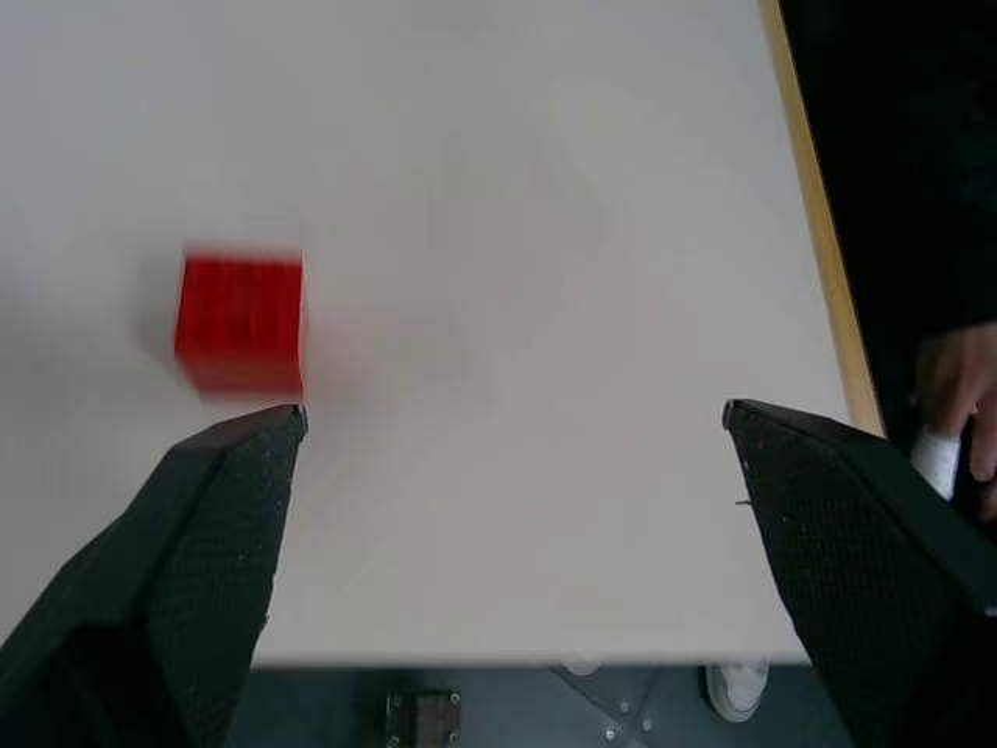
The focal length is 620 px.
The red cube @ (237, 323) has a width of 1.3 inches.
The red cube @ (237, 323) appears at a camera distance of 6.8 inches.
